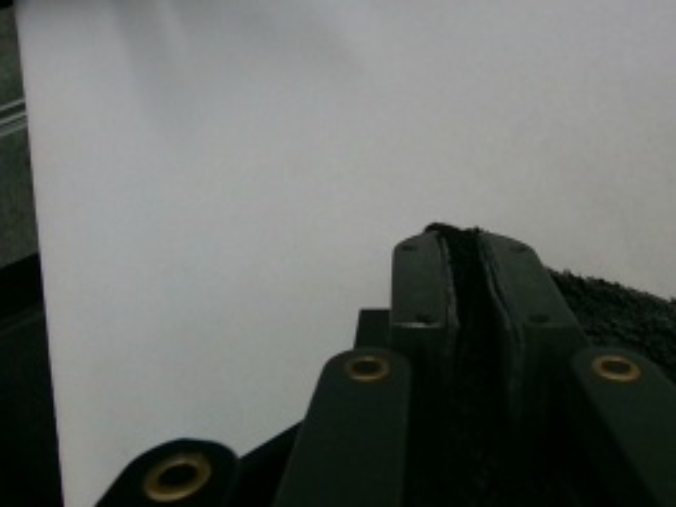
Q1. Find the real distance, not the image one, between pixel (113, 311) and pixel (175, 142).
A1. 6.0 centimeters

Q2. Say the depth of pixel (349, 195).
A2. 16.3 centimeters

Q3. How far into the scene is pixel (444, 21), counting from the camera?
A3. 19.2 centimeters

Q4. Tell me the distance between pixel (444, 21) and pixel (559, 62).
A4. 4.5 centimeters

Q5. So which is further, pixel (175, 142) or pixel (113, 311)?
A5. Pixel (175, 142)

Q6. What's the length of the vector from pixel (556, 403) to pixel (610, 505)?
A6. 1.6 centimeters

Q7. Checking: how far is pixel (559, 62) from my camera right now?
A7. 17.2 centimeters

